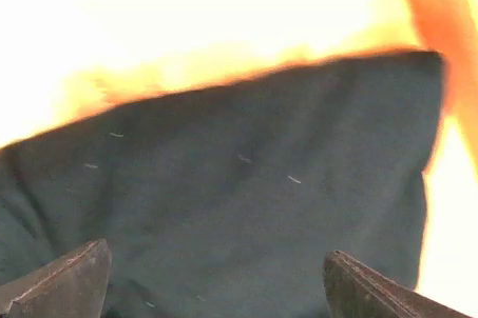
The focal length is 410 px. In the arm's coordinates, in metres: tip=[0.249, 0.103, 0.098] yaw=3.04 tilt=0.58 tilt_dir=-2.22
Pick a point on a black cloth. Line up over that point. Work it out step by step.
Black cloth: pixel (221, 192)
Where the gripper would land: (170, 190)
Error right in the picture ≈ 0.027 m
Error up in the picture ≈ -0.003 m
Picture right, in the arm's axes = (cos(yaw), sin(yaw)) = (cos(3.04), sin(3.04)) = (-0.995, 0.101)
Picture up, in the arm's axes = (-sin(yaw), cos(yaw)) = (-0.101, -0.995)
Move = error right × picture right + error up × picture up = 0.027 × (-0.995, 0.101) + (-0.003) × (-0.101, -0.995) = (-0.027, 0.006) m
New position = tip + move = (0.249, 0.103) + (-0.027, 0.006) = (0.222, 0.109) m
Length of the move = √((-0.027)² + 0.006²) = 0.028 m
Already lined up (within 0.02 m)? 0.028 ≥ 0.02, so no
